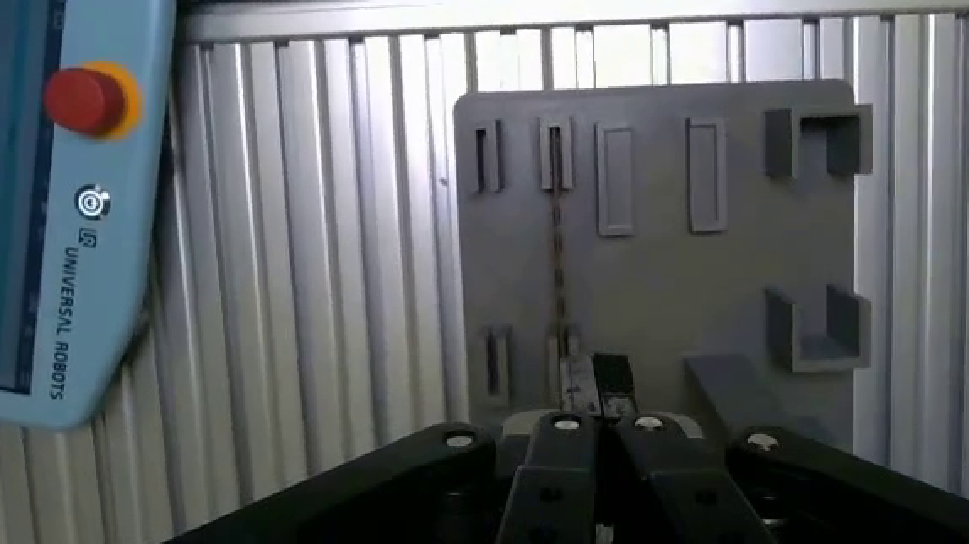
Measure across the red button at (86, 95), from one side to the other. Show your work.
True size ≈ 2.8 cm
Edges: (75, 130), (95, 71)
Apparent size = √((95 - 75)² + (130 - 71)²) = 62 px
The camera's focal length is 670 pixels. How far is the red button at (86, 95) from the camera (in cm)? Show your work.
Distance from the camera = focal length · true size / apparent size = 670 · 2.8 / 62 = 30.3 cm
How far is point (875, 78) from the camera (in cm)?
34.7
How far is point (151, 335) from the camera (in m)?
0.36
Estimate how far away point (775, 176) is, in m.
0.34
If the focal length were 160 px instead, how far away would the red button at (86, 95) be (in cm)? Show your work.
Distance from the camera = focal length · true size / apparent size = 160 · 2.8 / 62 = 7.2 cm
